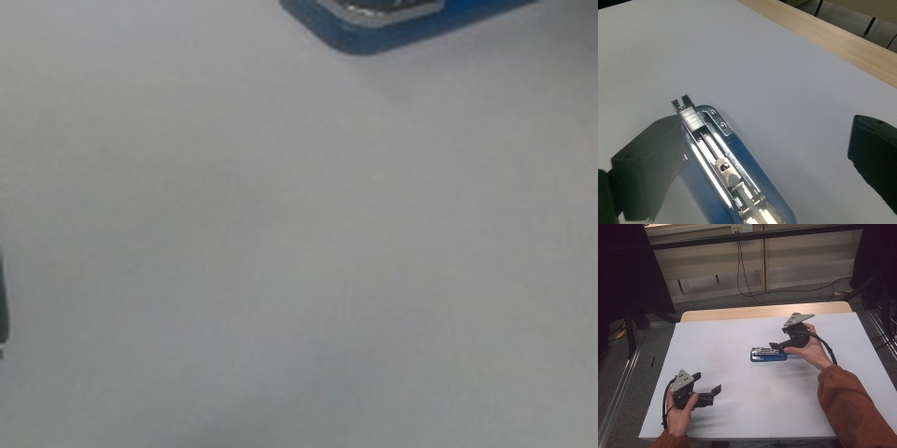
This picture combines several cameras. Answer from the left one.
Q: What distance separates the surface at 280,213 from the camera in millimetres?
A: Its depth is about 200 millimeters.
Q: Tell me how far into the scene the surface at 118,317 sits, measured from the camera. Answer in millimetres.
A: The depth is 167 millimeters.
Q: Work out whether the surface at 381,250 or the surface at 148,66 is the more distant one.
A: It would be the surface at 148,66.
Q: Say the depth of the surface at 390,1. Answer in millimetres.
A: It's about 266 millimeters away.
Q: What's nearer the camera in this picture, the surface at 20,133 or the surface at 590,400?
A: The surface at 590,400 is nearer the lens.
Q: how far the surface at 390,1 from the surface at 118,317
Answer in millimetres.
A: I'd say 172 millimeters.
